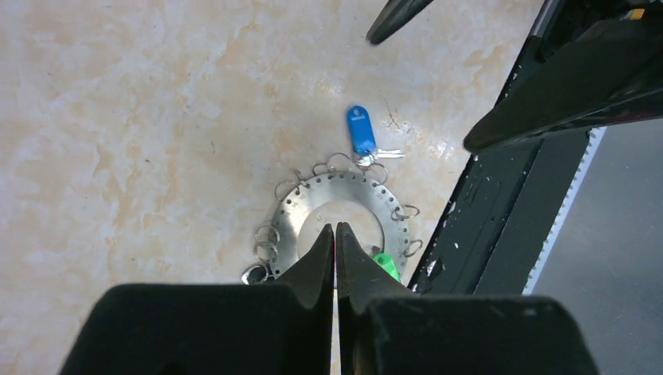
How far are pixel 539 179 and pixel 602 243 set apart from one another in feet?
0.367

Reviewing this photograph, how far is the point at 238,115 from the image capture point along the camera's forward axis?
307 mm

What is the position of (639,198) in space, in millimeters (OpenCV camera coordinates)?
(349, 13, 385)

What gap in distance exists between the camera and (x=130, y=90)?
290mm

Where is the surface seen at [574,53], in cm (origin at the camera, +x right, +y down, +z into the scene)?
(9.9, -5.6, 13.9)

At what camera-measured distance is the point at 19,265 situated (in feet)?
0.910

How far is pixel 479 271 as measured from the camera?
1.161 feet

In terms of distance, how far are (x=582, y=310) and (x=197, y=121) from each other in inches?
17.86

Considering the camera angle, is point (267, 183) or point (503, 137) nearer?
point (503, 137)

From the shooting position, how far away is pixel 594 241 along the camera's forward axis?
37.7 centimetres

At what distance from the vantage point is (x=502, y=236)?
1.164 feet

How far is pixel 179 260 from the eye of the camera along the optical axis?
0.987ft

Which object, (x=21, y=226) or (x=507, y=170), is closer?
(x=21, y=226)

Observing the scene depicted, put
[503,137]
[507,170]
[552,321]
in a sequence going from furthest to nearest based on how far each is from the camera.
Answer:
[507,170]
[503,137]
[552,321]

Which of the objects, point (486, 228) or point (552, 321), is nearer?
point (552, 321)

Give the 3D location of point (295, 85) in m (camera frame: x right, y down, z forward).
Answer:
(-0.038, -0.096, 0.316)

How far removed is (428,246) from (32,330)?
1.181ft

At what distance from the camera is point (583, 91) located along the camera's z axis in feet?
0.403

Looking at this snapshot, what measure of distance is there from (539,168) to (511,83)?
9.6cm

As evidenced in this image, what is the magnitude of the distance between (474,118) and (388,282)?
0.311 metres

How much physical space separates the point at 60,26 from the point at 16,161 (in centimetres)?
11.8

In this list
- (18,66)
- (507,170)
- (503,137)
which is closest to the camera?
(503,137)

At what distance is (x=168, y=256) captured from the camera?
299mm
